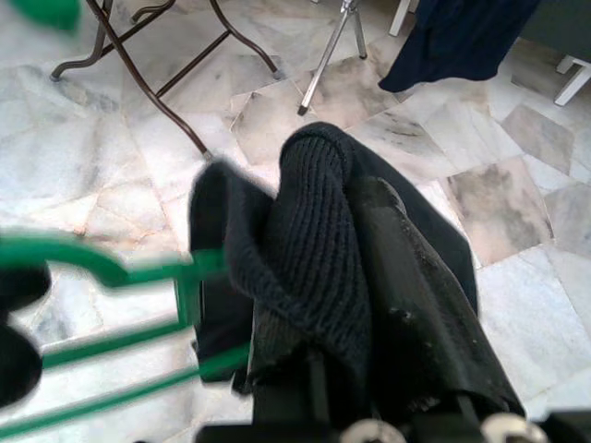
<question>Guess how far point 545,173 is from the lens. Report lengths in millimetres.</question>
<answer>1268 mm.</answer>
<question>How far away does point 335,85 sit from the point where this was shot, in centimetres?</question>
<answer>136.8 cm.</answer>
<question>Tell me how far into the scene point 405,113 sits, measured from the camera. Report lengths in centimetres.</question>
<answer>133.8 cm.</answer>
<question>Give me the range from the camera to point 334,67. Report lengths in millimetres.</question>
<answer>1422 mm.</answer>
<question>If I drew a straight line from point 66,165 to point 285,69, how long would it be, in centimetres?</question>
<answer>80.0 cm.</answer>
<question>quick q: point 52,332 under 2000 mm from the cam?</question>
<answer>Yes.</answer>
